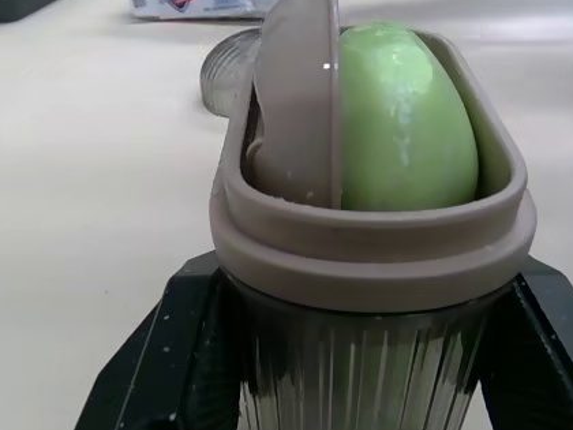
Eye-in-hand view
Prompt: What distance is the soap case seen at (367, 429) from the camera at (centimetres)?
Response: 8.0 centimetres

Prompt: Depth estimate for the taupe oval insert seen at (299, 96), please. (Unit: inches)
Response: 2.7 inches

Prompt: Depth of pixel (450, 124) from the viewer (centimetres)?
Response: 7.1 centimetres

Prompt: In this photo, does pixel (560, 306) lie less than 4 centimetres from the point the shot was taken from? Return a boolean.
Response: false

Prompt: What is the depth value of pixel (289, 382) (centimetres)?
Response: 7.7 centimetres

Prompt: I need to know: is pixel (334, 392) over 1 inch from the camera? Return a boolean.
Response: true

